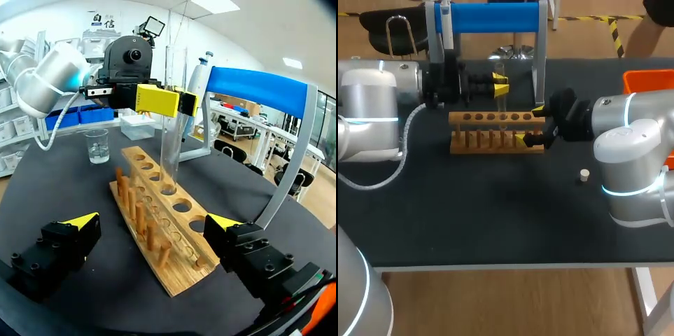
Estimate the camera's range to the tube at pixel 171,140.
Around 0.151 metres.
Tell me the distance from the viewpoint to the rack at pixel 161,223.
Maybe 0.217 metres.
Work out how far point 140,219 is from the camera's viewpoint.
I'd say 0.179 metres.
